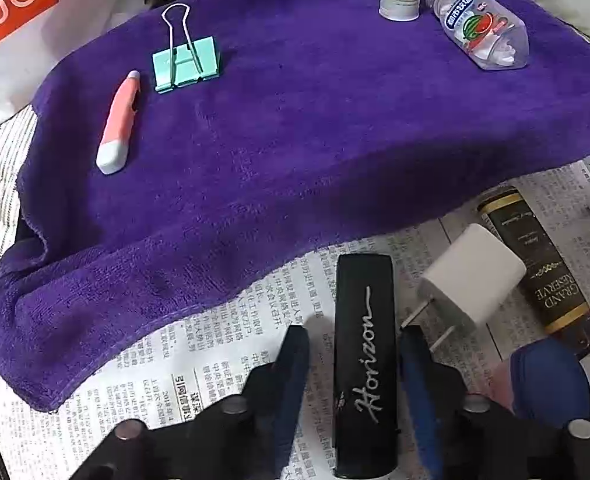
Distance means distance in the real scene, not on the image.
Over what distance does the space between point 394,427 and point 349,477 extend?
0.074 ft

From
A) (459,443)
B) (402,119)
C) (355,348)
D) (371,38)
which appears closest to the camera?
(459,443)

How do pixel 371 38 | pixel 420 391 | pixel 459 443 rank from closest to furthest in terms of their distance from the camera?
pixel 459 443 < pixel 420 391 < pixel 371 38

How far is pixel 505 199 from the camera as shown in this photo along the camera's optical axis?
0.427 feet

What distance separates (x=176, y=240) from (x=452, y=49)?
7.76 inches

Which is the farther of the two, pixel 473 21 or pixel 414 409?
pixel 473 21

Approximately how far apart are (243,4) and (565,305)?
0.885ft

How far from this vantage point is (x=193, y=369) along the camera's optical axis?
0.13m

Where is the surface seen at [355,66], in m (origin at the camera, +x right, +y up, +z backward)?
(0.032, 0.100, -0.188)

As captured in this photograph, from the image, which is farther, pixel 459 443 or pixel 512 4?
pixel 512 4

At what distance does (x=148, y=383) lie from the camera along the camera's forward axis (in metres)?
0.13

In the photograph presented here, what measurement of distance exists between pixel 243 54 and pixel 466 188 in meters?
0.16

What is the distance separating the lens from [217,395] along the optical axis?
0.402 ft

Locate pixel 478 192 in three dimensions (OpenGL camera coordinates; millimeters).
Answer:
(78, 21, -139)

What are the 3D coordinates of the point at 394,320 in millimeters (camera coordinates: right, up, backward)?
(32, -27, -113)

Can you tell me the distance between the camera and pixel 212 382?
0.409 feet

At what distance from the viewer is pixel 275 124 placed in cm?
17.2

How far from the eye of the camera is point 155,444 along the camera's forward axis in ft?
0.23

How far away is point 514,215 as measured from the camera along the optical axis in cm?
12.6

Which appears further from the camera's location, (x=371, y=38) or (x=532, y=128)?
(x=371, y=38)

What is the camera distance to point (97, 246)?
150 mm

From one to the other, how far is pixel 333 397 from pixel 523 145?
12.5 cm

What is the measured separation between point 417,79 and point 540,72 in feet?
0.29
